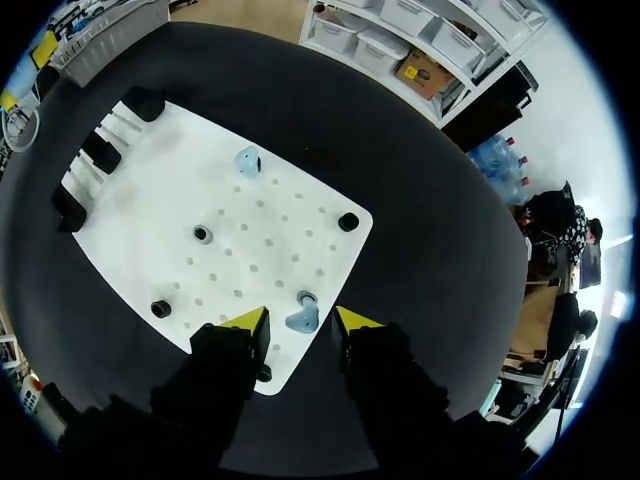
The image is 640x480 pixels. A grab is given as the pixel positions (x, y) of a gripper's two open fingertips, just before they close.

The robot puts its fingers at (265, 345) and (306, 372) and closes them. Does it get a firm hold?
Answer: No

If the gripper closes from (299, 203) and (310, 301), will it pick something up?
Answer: No

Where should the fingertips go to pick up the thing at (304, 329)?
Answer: [[281, 289], [322, 329]]

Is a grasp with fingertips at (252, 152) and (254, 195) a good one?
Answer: Yes

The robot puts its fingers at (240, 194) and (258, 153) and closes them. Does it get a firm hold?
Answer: Yes

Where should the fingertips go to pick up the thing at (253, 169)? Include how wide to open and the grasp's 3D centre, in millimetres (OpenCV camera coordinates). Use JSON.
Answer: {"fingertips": [[223, 176], [273, 169]], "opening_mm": 36, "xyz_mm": [-41, -42, 138]}

